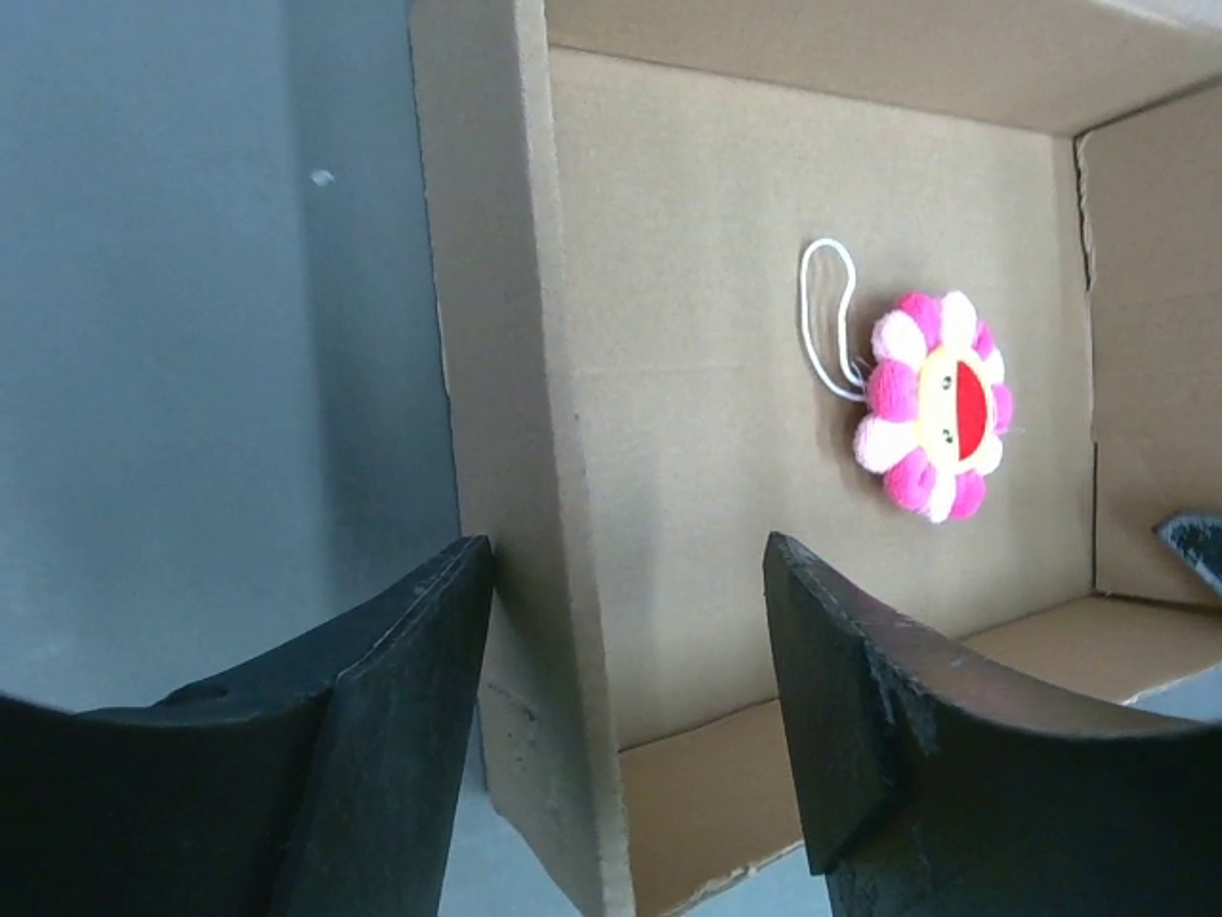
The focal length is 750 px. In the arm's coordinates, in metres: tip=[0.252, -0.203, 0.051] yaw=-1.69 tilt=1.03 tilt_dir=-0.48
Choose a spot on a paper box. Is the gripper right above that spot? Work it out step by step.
Paper box: at (638, 161)
Spot straight below the gripper: (549, 546)
Gap right in the image ≈ 0.021 m
Gap up in the image ≈ 0.098 m
Image right, in the arm's axes = (cos(yaw), sin(yaw)) = (cos(-1.69), sin(-1.69)) = (-0.119, -0.993)
Image up, in the arm's axes = (-sin(yaw), cos(yaw)) = (0.993, -0.119)
Move = gap right · image right + gap up · image up = 0.021 · (-0.119, -0.993) + 0.098 · (0.993, -0.119) = (0.095, -0.033) m
Target = tip + move = (0.252, -0.203) + (0.095, -0.033) = (0.347, -0.236) m
Length of the move = √(0.095² + (-0.033)²) = 0.101 m
Lined up (within 0.02 m)? 0.101 ≥ 0.02, so no
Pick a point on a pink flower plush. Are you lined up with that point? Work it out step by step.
Pink flower plush: at (940, 402)
Spot straight below the gripper: (549, 546)
Gap right in the image ≈ 0.114 m
Gap up in the image ≈ 0.040 m
Image right, in the arm's axes = (cos(yaw), sin(yaw)) = (cos(-1.69), sin(-1.69)) = (-0.119, -0.993)
Image up, in the arm's axes = (-sin(yaw), cos(yaw)) = (0.993, -0.119)
Move = gap right · image right + gap up · image up = 0.114 · (-0.119, -0.993) + 0.040 · (0.993, -0.119) = (0.026, -0.118) m
Target = tip + move = (0.252, -0.203) + (0.026, -0.118) = (0.278, -0.321) m
Length of the move = √(0.026² + (-0.118)²) = 0.121 m
Lined up (within 0.02 m)? 0.121 ≥ 0.02, so no
